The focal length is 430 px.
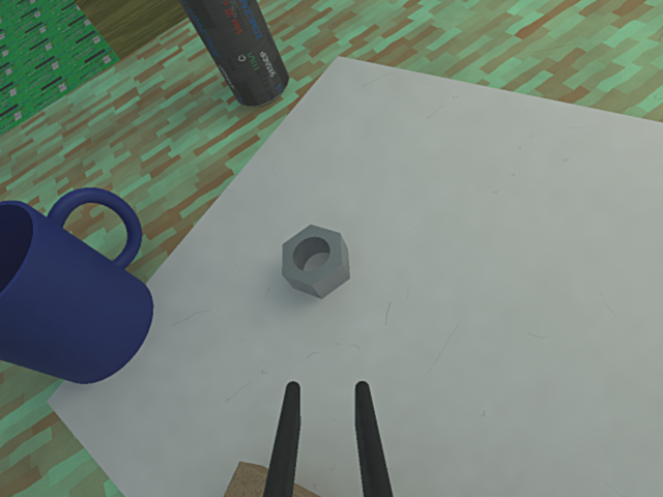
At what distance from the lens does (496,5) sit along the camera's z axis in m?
0.367

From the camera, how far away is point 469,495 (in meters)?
0.200

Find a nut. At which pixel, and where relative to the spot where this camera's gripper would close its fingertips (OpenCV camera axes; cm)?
(310, 247), offset (-1.3, -4.2, 16.8)

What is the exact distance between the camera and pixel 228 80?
366 millimetres

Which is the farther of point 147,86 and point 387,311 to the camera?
point 147,86

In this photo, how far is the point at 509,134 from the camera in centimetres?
29.6

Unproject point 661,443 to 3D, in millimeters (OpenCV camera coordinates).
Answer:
(145, 86, 190)

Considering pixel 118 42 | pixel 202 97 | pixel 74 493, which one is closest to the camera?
pixel 74 493

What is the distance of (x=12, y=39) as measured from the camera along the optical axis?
7.305 ft

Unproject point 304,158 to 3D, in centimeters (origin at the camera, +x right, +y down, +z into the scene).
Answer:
(-2.2, -7.0, 33.9)

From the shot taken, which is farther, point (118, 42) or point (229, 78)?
point (118, 42)

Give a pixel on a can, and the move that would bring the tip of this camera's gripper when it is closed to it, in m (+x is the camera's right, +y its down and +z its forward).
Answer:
[240,48], offset (-0.070, -0.198, 0.221)

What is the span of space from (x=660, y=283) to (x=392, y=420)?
0.156 metres

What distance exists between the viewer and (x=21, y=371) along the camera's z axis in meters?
0.313

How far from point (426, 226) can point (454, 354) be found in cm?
8.5

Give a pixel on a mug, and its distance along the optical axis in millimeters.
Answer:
(69, 292), 240 millimeters

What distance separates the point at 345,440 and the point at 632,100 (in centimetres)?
28.0

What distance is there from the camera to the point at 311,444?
23.0 cm

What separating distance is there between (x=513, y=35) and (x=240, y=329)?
308mm

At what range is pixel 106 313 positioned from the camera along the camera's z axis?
10.36 inches
